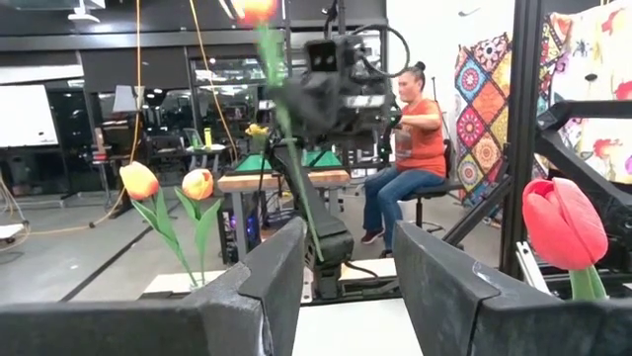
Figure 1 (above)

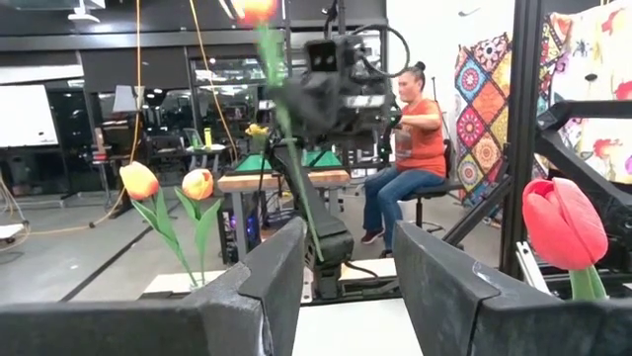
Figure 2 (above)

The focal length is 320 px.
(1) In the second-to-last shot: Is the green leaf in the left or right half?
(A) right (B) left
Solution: B
